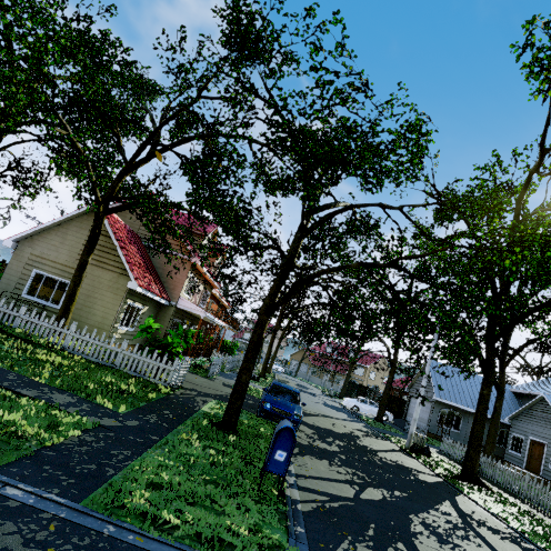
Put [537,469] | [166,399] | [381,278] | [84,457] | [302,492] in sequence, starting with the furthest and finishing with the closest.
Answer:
[537,469]
[381,278]
[166,399]
[302,492]
[84,457]

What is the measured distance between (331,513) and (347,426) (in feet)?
49.2

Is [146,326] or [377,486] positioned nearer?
[377,486]

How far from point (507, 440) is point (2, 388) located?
35.1 m

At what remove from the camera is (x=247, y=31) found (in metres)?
11.0

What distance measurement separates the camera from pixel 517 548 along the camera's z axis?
27.7ft

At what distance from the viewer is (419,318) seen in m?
9.06

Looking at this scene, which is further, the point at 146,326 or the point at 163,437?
the point at 146,326

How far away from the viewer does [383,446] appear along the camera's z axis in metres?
17.8

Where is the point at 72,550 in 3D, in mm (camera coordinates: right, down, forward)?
(-2056, 2793, 3466)

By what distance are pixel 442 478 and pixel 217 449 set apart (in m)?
11.2

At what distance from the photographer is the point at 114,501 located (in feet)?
14.7

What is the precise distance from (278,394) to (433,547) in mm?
8390

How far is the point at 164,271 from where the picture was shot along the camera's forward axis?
22307 mm

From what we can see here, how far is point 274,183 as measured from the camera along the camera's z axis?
44.7ft

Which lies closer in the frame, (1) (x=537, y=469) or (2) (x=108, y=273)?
(2) (x=108, y=273)

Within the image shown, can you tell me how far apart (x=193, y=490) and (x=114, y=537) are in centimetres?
177

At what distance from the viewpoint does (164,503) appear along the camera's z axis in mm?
4863

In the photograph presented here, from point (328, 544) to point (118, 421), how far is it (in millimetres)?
4935

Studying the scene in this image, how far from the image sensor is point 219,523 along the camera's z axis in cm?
481

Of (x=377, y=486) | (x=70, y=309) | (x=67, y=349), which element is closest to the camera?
(x=377, y=486)

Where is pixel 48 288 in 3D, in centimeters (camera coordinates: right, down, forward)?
(-1310, 80, 2036)

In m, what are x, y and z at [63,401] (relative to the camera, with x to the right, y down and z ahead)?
(-4.60, 2.76, 7.57)
